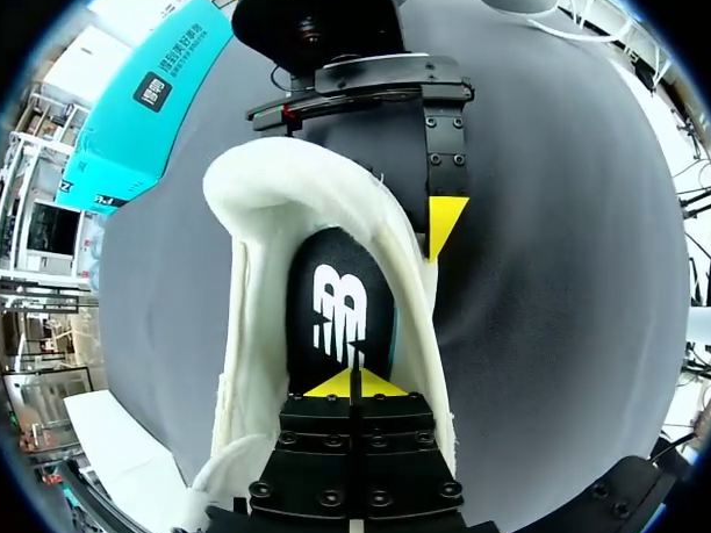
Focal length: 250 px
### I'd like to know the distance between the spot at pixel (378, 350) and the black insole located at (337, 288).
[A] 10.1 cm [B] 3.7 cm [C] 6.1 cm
B

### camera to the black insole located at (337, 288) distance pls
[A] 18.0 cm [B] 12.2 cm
B

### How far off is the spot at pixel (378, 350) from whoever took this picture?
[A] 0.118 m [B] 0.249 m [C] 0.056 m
A

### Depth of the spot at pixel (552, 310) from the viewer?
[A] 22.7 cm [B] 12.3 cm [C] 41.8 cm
B

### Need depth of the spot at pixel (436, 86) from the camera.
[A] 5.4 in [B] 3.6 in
B

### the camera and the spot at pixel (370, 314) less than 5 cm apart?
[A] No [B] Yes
A

